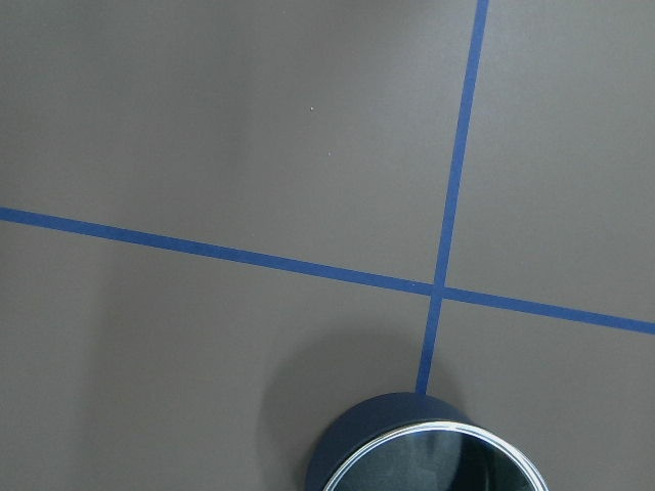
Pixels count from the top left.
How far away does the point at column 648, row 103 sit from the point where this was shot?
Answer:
42.6 centimeters
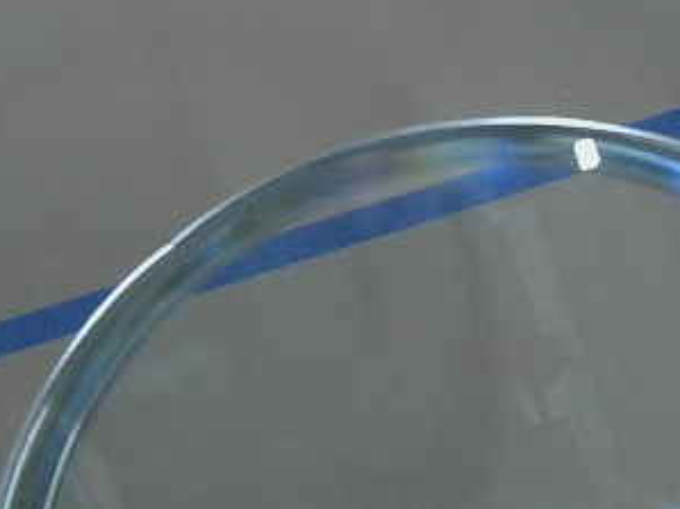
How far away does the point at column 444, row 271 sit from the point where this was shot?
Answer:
30.9 centimeters
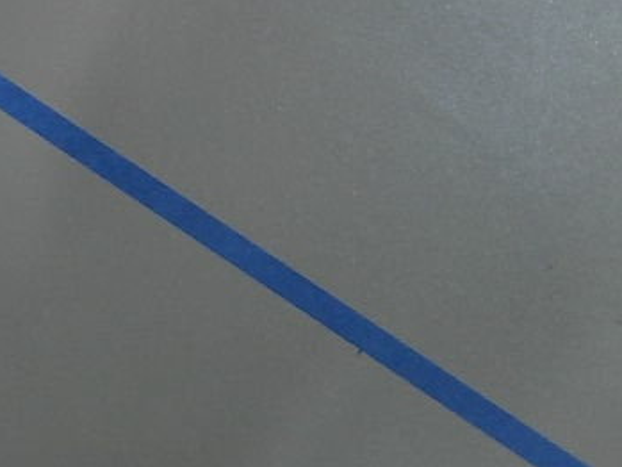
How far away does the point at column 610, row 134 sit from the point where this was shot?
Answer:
29.2 centimeters
